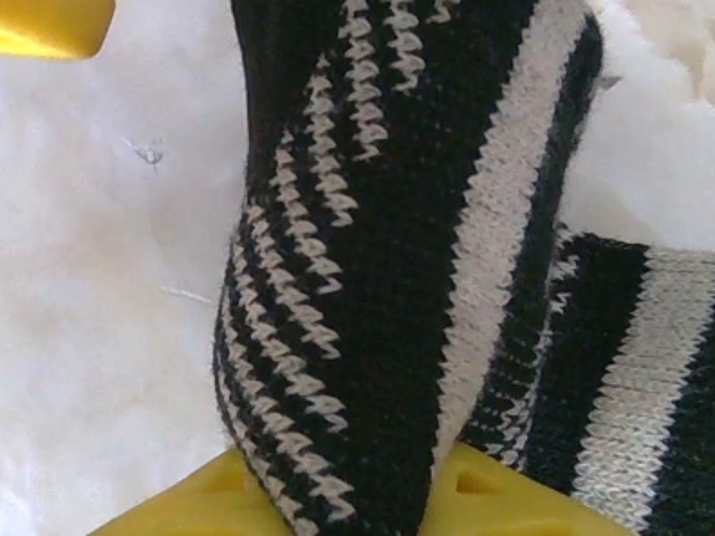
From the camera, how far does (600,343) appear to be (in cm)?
11.4

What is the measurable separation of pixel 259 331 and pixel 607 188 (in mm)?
84

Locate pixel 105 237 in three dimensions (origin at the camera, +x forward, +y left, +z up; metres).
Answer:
(0.133, 0.048, 0.006)

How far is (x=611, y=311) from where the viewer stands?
0.12 meters

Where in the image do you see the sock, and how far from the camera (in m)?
(408, 183), 0.077 m

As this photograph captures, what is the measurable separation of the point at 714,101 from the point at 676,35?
0.02 m

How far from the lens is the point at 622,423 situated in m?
0.11

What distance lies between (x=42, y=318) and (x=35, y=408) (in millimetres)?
16

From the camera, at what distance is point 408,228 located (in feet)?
0.25

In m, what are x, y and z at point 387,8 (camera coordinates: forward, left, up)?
(0.077, -0.003, 0.029)

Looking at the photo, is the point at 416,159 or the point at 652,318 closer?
the point at 416,159

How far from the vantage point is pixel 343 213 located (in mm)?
76

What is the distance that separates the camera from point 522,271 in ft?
0.29

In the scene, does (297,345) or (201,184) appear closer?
(297,345)

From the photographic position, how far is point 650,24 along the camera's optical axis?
14.9 centimetres

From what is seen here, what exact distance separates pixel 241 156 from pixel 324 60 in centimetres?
6.3

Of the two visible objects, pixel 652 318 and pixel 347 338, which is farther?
pixel 652 318

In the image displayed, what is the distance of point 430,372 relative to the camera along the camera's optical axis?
0.08m
